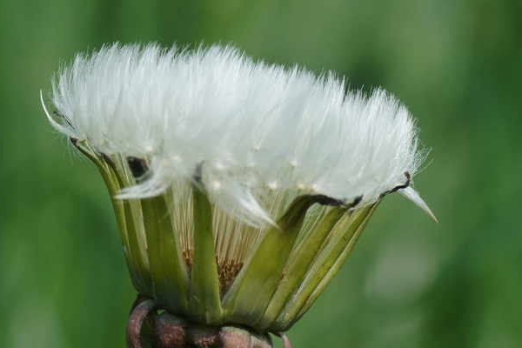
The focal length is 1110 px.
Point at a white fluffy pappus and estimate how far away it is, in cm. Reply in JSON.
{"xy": [236, 127], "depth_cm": 8.5}
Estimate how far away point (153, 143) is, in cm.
8.7
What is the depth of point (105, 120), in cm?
9.0
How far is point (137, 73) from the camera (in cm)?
9.0
